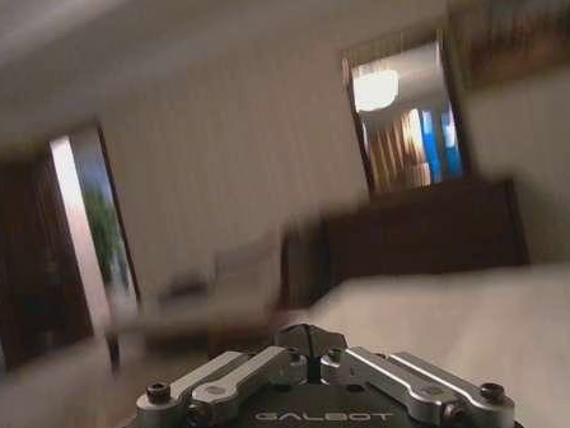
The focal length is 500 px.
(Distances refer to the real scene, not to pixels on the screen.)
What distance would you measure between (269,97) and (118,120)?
4.748 ft

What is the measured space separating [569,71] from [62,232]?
4.20 meters

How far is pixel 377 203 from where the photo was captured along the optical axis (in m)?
3.24

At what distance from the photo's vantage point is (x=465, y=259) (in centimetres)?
269.1

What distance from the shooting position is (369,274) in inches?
116.11

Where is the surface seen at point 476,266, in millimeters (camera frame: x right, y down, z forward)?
(1026, 284, 2669)

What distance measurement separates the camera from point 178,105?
3.99 meters

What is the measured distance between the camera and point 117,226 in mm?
4308

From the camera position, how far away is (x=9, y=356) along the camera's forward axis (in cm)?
404.2

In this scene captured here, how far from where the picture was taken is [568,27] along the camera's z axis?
2.81m

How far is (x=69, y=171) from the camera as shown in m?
4.59

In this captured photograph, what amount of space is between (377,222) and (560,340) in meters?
2.09

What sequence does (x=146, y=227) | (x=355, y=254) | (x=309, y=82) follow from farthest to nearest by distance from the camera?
(x=146, y=227) → (x=309, y=82) → (x=355, y=254)

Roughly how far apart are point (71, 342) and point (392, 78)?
3.52 metres

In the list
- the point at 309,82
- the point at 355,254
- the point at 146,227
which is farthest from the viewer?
the point at 146,227

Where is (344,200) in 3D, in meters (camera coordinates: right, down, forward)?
(0.404, -0.090, 3.427)

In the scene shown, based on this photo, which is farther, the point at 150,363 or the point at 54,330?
the point at 54,330

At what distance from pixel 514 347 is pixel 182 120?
3.40 metres

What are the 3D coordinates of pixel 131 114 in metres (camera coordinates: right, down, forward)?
(-1.285, -0.837, 4.203)

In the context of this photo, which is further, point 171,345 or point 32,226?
point 32,226

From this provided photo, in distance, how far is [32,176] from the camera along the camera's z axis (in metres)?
4.45

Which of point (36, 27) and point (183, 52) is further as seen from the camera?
point (183, 52)

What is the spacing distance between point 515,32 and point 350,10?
1.04m
